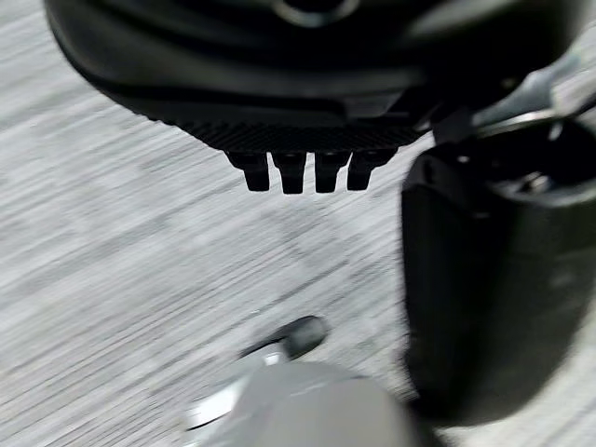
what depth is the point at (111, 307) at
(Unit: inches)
about 23.0 in
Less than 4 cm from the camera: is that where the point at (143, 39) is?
no
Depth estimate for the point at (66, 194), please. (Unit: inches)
about 24.3 in
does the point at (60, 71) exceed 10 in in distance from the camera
yes
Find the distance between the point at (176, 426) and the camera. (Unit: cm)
about 55.5 cm
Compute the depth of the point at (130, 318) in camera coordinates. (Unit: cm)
about 58.5 cm
